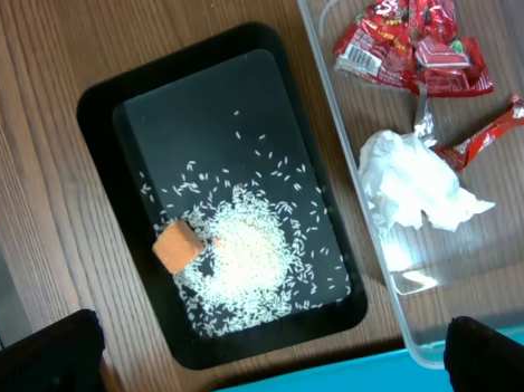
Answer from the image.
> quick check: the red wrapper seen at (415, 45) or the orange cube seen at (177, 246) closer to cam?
the red wrapper
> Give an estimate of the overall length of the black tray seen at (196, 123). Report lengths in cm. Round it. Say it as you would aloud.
twenty-eight centimetres
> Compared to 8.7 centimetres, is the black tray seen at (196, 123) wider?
yes
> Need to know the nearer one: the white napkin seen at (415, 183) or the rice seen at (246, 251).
the white napkin
